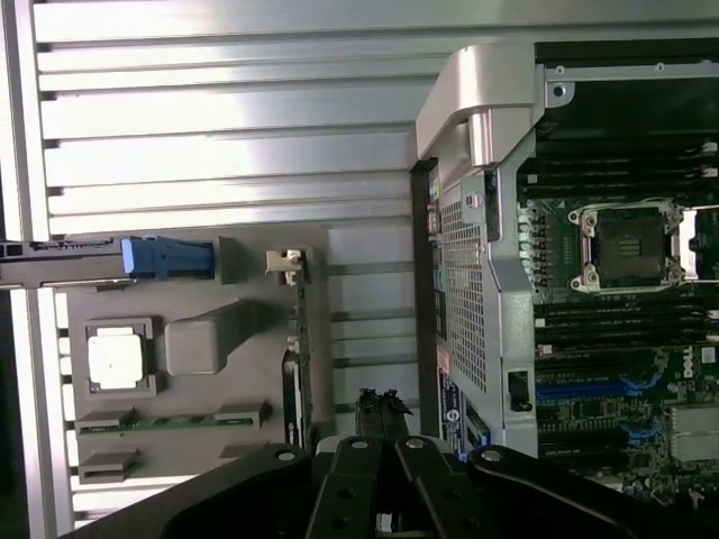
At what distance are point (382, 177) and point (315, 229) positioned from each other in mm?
72

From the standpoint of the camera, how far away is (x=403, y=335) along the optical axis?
1.253 ft

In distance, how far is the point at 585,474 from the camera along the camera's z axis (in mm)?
369

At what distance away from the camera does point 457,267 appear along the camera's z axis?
11.33 inches

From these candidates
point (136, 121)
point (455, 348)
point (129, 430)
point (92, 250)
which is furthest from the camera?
point (136, 121)

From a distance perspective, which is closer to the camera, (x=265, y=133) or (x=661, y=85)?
(x=661, y=85)

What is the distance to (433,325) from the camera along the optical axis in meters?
0.36

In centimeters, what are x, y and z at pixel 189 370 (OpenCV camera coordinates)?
(-8.9, 5.0, 23.1)

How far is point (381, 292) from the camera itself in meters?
0.38

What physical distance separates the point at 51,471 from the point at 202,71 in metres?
0.37

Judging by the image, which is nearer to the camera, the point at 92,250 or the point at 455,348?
the point at 92,250

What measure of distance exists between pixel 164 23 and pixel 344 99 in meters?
0.16

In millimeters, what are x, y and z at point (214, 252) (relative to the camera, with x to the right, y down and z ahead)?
(-109, -17, 332)

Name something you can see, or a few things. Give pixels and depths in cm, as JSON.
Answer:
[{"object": "holder", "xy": [203, 343], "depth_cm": 23.1}, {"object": "gpu", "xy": [294, 364], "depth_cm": 30.1}, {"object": "case", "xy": [472, 282], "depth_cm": 25.7}, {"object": "silver bracket", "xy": [287, 264], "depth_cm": 25.2}]

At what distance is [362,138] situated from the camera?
37.4 cm

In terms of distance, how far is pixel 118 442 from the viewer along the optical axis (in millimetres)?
369

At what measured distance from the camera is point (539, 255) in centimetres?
36.3

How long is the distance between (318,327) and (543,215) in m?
0.21
